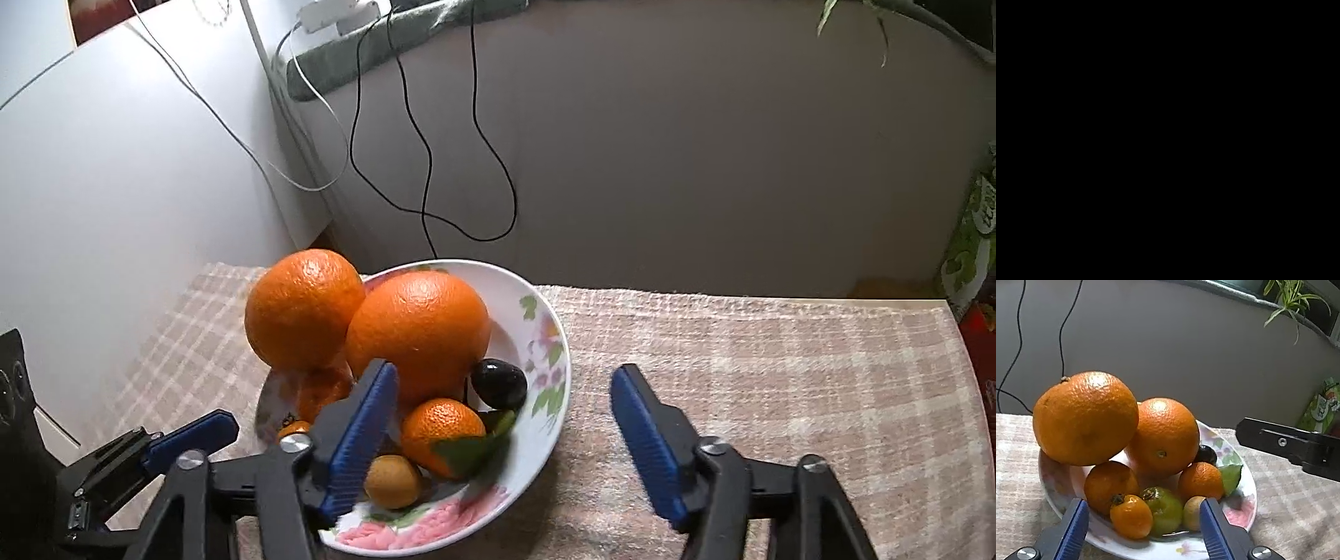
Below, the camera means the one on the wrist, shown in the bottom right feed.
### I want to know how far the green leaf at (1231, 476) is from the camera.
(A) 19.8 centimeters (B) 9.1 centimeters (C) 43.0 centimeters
A

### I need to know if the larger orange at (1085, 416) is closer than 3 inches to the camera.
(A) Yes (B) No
B

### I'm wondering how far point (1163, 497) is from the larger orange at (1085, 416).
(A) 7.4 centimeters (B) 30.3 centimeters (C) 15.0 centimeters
A

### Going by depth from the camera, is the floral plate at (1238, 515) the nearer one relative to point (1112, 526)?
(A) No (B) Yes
A

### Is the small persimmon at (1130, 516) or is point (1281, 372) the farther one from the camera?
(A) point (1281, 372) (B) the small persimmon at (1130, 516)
A

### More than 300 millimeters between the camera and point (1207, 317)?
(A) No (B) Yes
B

